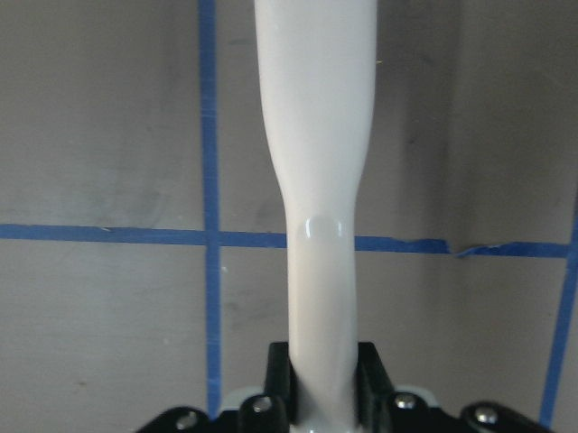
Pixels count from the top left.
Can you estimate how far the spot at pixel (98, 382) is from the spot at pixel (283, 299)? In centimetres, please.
My estimate is 14.4 centimetres.

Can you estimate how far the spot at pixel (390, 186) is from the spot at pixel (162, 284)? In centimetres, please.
My estimate is 16.2 centimetres.

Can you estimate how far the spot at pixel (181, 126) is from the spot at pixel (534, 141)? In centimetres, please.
My estimate is 21.6 centimetres.

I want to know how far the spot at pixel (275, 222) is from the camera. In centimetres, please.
Around 26.8 centimetres.

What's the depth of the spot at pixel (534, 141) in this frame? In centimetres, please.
The spot at pixel (534, 141) sits about 25.7 centimetres away.

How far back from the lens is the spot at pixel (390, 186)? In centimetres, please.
Close to 26.3 centimetres.

